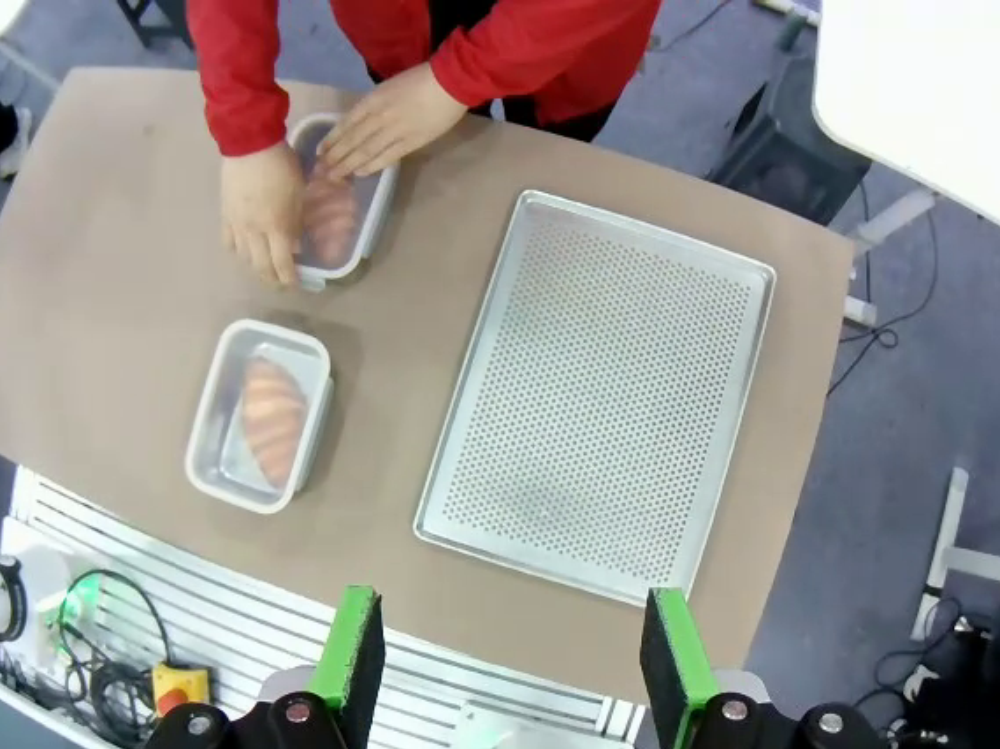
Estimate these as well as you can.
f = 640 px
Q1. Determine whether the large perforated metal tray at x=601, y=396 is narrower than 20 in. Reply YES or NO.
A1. YES

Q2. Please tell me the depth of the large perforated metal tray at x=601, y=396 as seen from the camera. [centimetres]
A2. 68.4 cm

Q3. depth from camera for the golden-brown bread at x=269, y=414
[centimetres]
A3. 64.4 cm

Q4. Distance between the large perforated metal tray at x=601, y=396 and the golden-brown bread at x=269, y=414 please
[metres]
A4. 0.358 m

